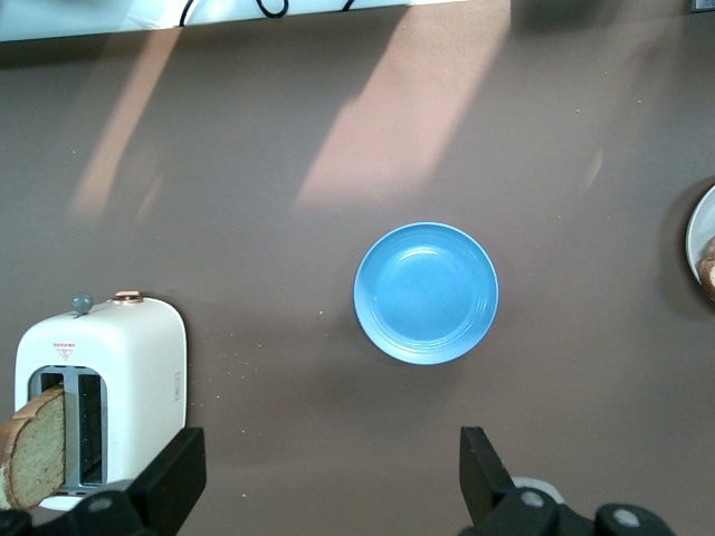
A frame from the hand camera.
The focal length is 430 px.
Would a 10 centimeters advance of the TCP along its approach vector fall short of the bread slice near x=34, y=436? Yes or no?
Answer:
Yes.
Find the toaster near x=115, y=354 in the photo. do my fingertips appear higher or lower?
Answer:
The fingertips are lower in the photo.
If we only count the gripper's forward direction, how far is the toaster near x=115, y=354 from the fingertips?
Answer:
30.4 centimeters ahead.
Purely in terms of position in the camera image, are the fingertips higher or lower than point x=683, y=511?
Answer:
The fingertips are higher in the camera image.
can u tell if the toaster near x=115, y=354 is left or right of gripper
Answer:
I'd say left.
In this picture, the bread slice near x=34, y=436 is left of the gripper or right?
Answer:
Looks like left.
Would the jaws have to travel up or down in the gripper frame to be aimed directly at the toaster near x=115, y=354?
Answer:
For pointing at the toaster near x=115, y=354, the required vertical shift in the gripper frame is down.
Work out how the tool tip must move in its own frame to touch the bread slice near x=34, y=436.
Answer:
Move the gripper 32.4 centimeters left, 12.8 centimeters down and 26.2 centimeters forward.
